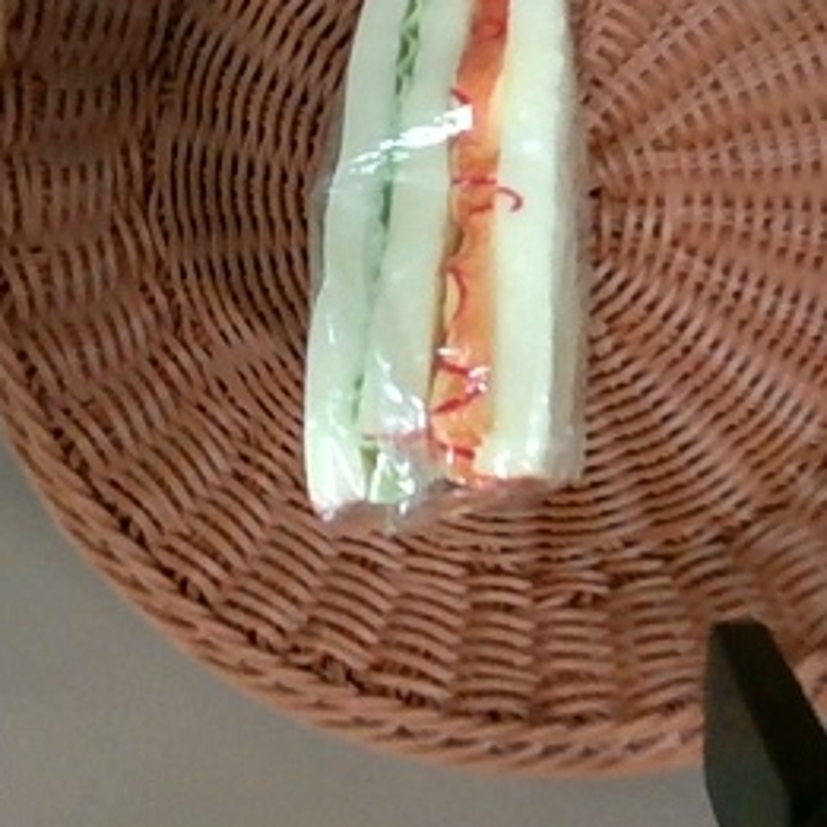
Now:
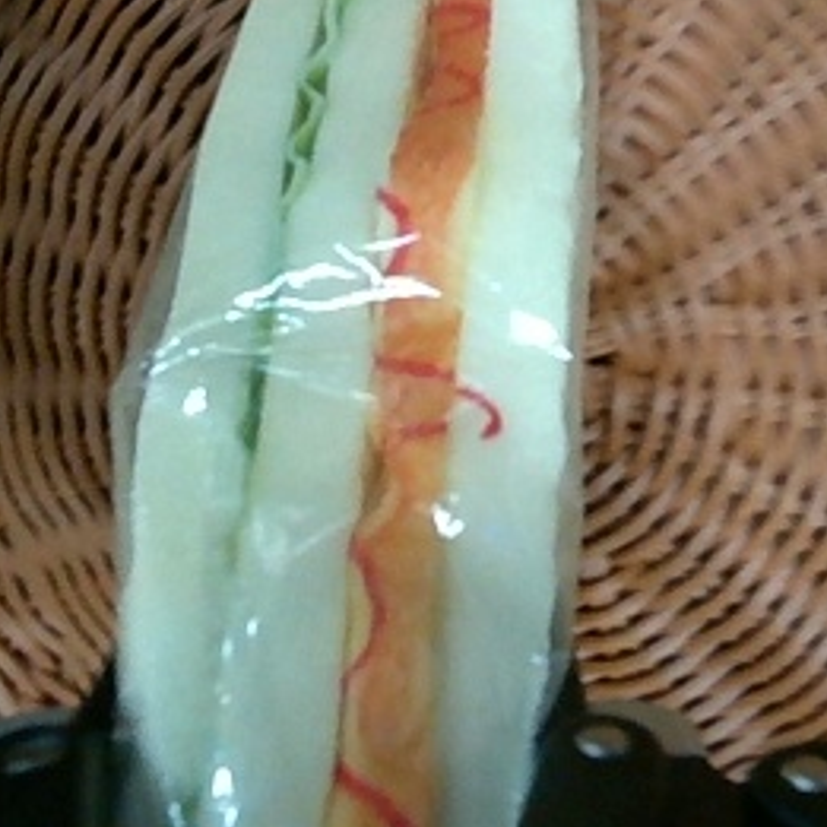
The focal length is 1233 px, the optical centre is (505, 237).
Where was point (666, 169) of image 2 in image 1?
[624, 67]
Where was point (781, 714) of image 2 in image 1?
on the gripper
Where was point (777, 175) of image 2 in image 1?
[693, 67]
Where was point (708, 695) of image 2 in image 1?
[676, 411]
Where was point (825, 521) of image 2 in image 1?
[739, 286]
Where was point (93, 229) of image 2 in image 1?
[260, 137]
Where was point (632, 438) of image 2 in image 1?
[615, 242]
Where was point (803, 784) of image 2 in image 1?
on the gripper
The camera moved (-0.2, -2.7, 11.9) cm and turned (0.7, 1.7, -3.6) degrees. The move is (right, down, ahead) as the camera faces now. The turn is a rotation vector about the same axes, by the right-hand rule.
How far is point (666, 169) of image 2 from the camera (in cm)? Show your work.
Same point in image 1: (624, 67)
Lens distortion: small
With the camera's turn undone = (624, 67) rotated by (-0.7, -1.7, 3.6) degrees = (597, 89)
Parallax in y = 89 - 169 = -80 px
Pixels from centre = 89 - 237 = -148 px
Depth = (focal length * move down - pixels from centre * move ahead) / parallax = (1233 * (-2.7) - (-148) * 11.9) / (-80) = (-3329.1 - (-1761.2)) / (-80) = -1567.9 / (-80) = 19.6 cm
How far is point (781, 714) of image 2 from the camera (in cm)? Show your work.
Same point in image 1: it moves with the camera, so can't triangulate
Estimated depth ~ 12.8 cm
